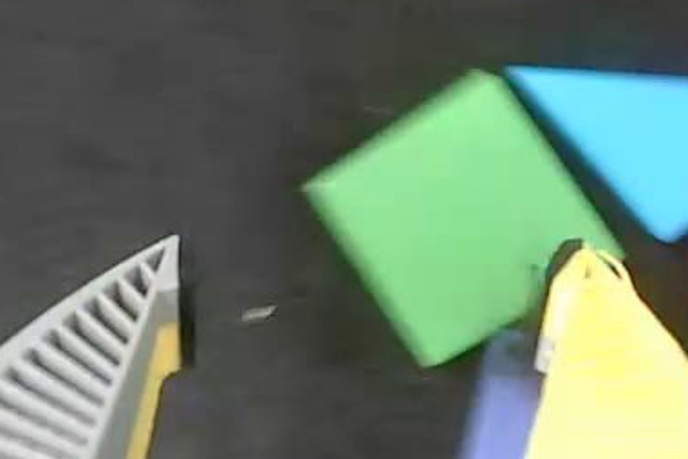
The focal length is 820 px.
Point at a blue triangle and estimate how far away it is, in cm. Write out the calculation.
Location: (672, 140)
Endpoints: (658, 239), (668, 76)
Apparent size = sqrt((668 - 658)**2 + (239 - 76)**2) = 163 px
True size ~ 2.7 cm
Depth = focal length * true size / apparent size = 820 * 2.7 / 163 = 13.6 cm
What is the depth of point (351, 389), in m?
0.152
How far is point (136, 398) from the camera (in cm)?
10.3
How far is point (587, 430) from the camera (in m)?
0.090
